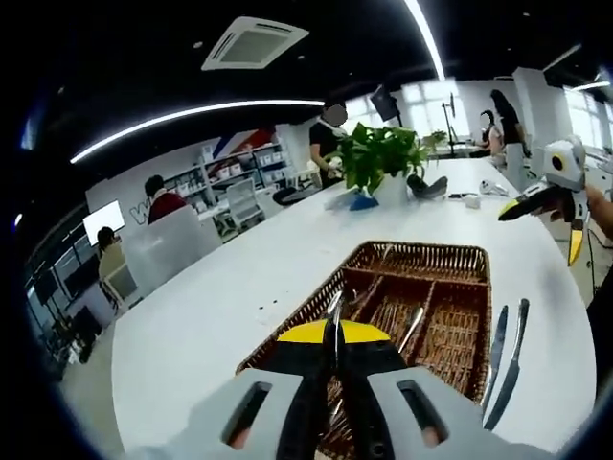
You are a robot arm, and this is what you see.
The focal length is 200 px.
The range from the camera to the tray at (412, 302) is 27 centimeters.
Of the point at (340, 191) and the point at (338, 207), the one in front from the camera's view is the point at (338, 207).
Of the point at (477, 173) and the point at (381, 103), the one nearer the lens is the point at (477, 173).
